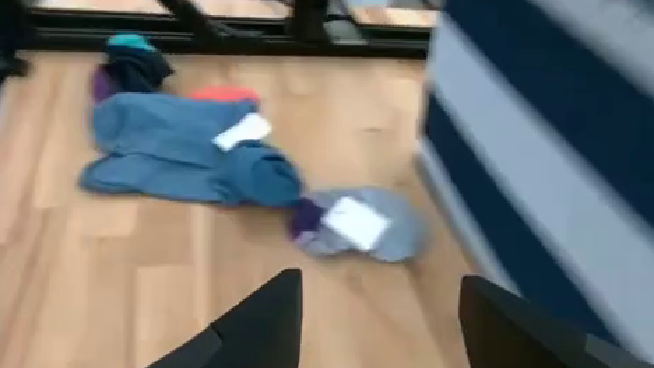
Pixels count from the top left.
you're the gripper. is the sorted socks at column 193, row 149 less than 300 millimeters from your fingertips? Answer in JSON.
Answer: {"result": false}
